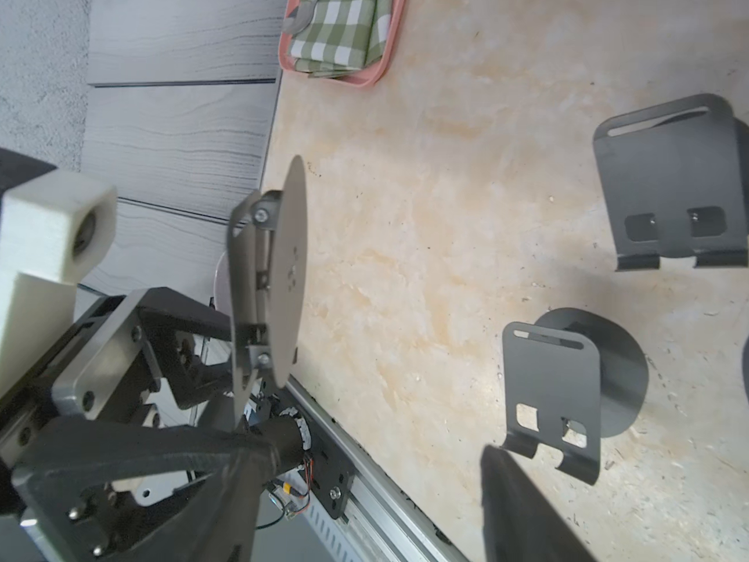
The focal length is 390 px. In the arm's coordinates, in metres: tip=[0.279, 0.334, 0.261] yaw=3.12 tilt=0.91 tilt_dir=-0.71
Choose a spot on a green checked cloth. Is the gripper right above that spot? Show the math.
Green checked cloth: pixel (341, 43)
Spot straight below the gripper: (597, 349)
Offset right in the picture ≈ -0.268 m
Offset up in the picture ≈ 0.281 m
Picture right, in the arm's axes = (cos(yaw), sin(yaw)) = (cos(3.12), sin(3.12)) = (-1.000, 0.022)
Picture up, in the arm's axes = (-sin(yaw), cos(yaw)) = (-0.022, -1.000)
Move = offset right × picture right + offset up × picture up = -0.268 × (-1.000, 0.022) + 0.281 × (-0.022, -1.000) = (0.262, -0.287) m
New position = tip + move = (0.279, 0.334) + (0.262, -0.287) = (0.541, 0.047) m
Length of the move = √(0.262² + (-0.287)²) = 0.389 m
Lined up (within 0.02 m)? 0.389 ≥ 0.02, so no
